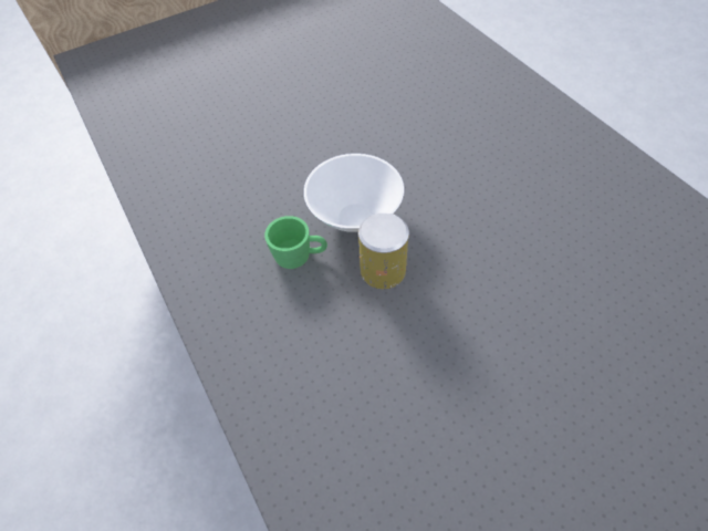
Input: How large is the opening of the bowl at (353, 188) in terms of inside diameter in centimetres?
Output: 15.8
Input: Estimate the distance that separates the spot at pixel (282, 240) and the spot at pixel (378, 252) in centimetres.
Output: 21.0
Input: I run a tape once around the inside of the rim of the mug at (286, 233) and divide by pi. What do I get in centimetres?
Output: 6.1
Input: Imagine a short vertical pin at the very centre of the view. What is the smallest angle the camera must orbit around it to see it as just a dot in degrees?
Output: 34
